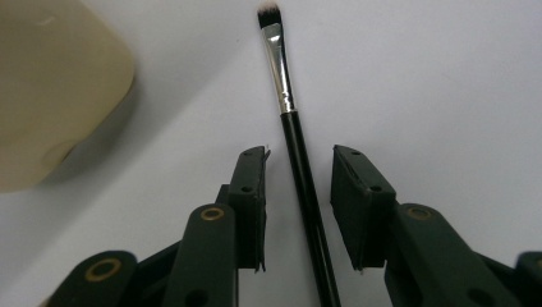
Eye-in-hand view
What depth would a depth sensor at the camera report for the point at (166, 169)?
around 12.0 centimetres
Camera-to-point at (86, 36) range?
around 8.9 centimetres
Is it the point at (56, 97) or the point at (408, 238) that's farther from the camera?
the point at (56, 97)
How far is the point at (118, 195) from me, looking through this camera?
around 12.0 centimetres
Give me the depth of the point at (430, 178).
around 11.1 centimetres
